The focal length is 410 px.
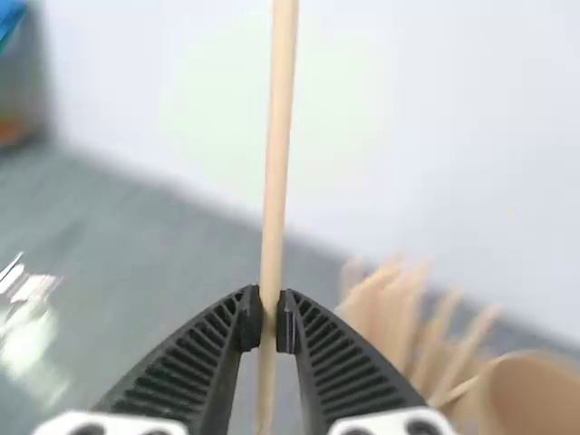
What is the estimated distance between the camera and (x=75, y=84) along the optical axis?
1.794 feet

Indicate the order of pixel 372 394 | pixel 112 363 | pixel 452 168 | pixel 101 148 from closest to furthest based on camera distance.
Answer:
1. pixel 372 394
2. pixel 112 363
3. pixel 452 168
4. pixel 101 148

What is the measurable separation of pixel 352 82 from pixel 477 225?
214mm

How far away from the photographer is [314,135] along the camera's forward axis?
0.47 m

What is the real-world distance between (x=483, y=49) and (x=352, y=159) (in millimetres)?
169

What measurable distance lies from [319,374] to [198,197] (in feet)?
1.57

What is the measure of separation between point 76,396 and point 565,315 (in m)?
0.53

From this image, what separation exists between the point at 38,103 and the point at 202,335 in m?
0.63

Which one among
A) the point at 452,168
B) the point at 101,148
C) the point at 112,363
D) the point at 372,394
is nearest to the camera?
the point at 372,394

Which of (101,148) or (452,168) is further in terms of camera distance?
(101,148)

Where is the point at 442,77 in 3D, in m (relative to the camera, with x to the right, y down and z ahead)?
(0.138, -0.135, 0.394)

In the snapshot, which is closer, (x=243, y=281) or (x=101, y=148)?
(x=243, y=281)

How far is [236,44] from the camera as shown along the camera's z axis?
44.2cm

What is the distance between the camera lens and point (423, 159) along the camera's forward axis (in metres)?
0.45

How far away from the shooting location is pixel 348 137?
1.506 feet

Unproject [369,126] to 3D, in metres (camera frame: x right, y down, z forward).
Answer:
(0.077, -0.099, 0.444)

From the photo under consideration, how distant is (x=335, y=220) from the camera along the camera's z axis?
526mm

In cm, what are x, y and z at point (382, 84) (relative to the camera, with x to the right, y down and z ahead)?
(8.6, -13.5, 41.6)

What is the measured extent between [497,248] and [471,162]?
0.12 meters

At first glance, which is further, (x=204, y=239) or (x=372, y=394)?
(x=204, y=239)

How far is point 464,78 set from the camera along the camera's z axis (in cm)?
38.9

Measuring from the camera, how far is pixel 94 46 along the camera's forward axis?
503 millimetres

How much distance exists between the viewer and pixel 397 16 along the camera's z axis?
1.239ft
